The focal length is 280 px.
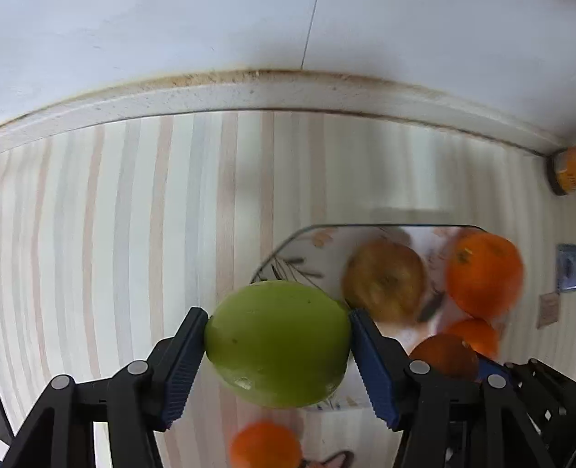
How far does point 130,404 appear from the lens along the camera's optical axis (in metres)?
0.054

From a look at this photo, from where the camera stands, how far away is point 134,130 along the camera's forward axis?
0.234 meters

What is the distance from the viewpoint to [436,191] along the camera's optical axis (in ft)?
0.840

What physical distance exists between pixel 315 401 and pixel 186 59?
9.34 inches

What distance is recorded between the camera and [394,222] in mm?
249

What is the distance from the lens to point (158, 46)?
6.20 inches

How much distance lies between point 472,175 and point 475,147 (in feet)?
0.128

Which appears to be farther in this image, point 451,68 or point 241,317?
point 451,68

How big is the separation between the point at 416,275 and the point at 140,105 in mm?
273

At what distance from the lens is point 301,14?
0.465ft

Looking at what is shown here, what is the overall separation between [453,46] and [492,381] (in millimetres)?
220

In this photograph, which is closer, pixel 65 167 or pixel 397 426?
pixel 397 426

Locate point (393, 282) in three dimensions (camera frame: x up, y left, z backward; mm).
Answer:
(-33, -71, -179)

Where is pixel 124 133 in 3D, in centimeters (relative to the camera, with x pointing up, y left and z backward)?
(10.1, 16.1, -23.3)

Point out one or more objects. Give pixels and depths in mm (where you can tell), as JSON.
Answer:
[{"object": "glass plate", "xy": [292, 247]}, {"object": "green apple", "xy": [279, 344], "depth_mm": 88}, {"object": "small orange", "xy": [265, 450], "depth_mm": 178}, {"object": "blue socket", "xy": [571, 268]}]

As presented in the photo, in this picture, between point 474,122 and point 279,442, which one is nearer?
point 279,442

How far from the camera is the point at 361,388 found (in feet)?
0.705

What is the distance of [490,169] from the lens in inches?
10.50
